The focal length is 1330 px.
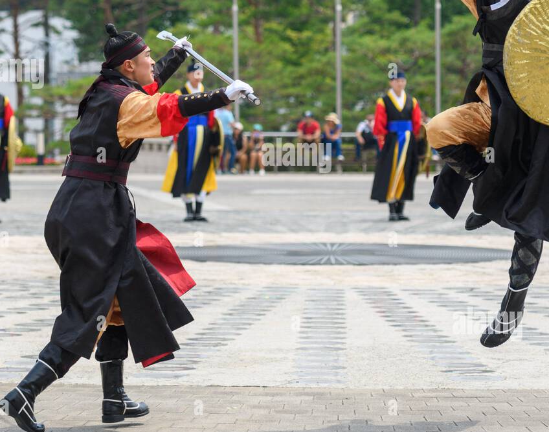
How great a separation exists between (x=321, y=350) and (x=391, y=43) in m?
38.0

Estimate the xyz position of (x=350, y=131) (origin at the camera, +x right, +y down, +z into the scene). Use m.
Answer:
(2.56, -2.85, 44.57)

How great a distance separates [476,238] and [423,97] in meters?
28.1

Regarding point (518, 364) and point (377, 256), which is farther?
point (377, 256)

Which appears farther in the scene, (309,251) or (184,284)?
(309,251)

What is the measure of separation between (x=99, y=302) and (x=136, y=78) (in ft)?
3.44

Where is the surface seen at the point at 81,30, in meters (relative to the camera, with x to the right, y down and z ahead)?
(-7.69, -7.42, 52.98)

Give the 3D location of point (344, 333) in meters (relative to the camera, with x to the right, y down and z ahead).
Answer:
(0.43, 0.73, 8.21)

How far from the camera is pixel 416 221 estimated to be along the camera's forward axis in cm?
1788

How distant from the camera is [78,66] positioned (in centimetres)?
5742

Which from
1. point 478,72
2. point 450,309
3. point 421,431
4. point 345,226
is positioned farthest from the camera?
point 345,226

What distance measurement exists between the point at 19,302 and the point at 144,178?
76.1 feet

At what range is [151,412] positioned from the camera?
5804 millimetres

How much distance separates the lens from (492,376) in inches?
263

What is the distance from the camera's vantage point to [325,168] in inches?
1390

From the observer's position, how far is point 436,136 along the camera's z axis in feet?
20.8

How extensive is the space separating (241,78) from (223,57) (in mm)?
1822

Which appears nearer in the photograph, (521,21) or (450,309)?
(521,21)

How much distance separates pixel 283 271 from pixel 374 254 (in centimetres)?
156

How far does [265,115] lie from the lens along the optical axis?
147 ft

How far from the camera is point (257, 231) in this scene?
52.6ft

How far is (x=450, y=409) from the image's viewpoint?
580 cm

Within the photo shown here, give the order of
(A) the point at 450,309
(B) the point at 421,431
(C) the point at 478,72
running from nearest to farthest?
(B) the point at 421,431 < (C) the point at 478,72 < (A) the point at 450,309
